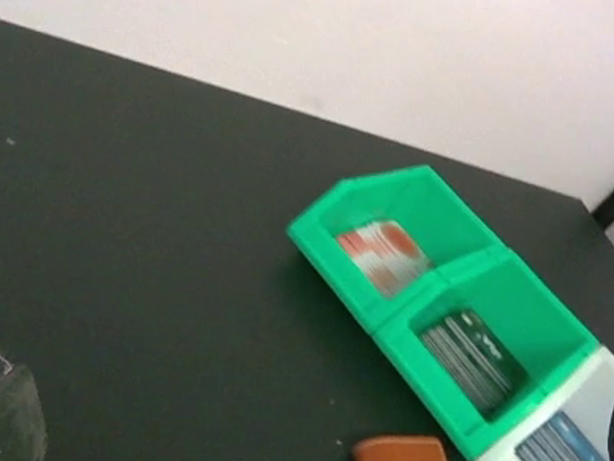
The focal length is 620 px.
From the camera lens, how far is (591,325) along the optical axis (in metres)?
0.733

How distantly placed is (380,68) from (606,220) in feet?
1.681

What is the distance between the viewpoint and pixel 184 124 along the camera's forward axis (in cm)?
64.1

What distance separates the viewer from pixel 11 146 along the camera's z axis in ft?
1.671

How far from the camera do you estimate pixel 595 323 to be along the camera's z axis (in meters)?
0.741

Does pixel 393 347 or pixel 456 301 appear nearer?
pixel 393 347

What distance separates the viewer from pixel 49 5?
62.0 cm

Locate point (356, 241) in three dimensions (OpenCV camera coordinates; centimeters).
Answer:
(4.9, 1.0, 60.9)

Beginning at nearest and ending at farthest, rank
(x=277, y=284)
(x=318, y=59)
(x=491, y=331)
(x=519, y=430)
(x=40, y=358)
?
(x=40, y=358), (x=519, y=430), (x=277, y=284), (x=491, y=331), (x=318, y=59)

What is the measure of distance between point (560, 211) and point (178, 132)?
598 mm

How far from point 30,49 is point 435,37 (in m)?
0.447

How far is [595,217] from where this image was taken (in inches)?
39.96

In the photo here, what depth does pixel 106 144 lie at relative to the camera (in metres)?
0.565

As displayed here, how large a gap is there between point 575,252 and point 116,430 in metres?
0.675

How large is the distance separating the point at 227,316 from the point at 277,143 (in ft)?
0.870

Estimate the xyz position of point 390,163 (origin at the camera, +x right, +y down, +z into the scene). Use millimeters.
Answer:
(105, -85, 781)

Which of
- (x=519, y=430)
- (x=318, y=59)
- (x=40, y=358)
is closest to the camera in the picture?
(x=40, y=358)

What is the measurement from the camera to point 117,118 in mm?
600

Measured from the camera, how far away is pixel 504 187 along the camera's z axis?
0.893 metres

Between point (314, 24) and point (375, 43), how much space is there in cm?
8.1

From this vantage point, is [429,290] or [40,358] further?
[429,290]

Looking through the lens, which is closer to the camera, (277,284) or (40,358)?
(40,358)

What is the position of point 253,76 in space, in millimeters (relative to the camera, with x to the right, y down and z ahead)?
(-62, -181, 725)
